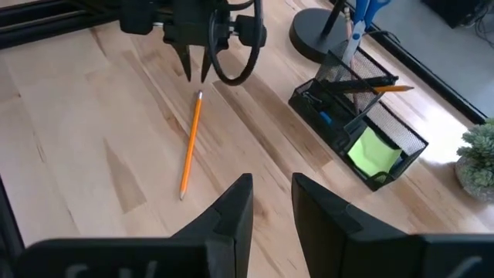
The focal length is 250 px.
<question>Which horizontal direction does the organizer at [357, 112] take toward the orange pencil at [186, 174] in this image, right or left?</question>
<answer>Left</answer>
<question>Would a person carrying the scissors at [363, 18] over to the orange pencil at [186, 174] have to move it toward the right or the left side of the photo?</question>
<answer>Left</answer>
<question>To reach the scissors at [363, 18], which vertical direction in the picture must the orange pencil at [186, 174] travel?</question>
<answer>Up</answer>
